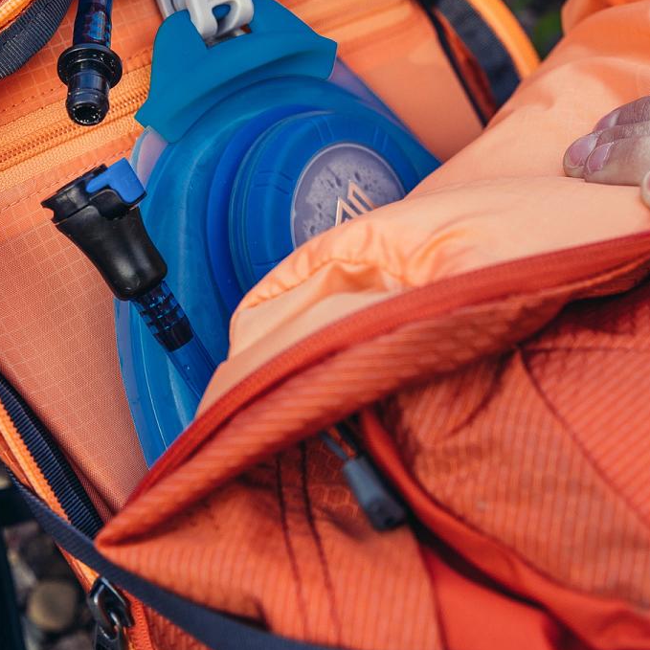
Based on the photo, the length of the blue reservoir lid is estimated at ten centimetres.
Width-wise, the black plastic connector at (110, 229) comes in at three centimetres.
The real-world length of the zipper slider at (367, 482) comes to approximately five centimetres.
From one end to the other, the black plastic connector at (110, 229) is roughly six centimetres.
From the blue reservoir lid at (315, 181) to the black plastic connector at (110, 229) it is twelve centimetres.
Of the blue reservoir lid and the zipper slider at (367, 482), the more distant from the viewpoint is the blue reservoir lid.
